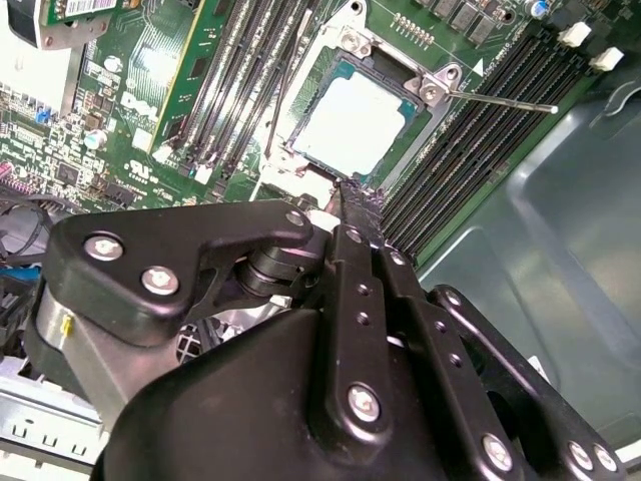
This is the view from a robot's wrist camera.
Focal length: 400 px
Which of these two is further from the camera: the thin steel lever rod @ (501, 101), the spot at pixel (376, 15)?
the spot at pixel (376, 15)

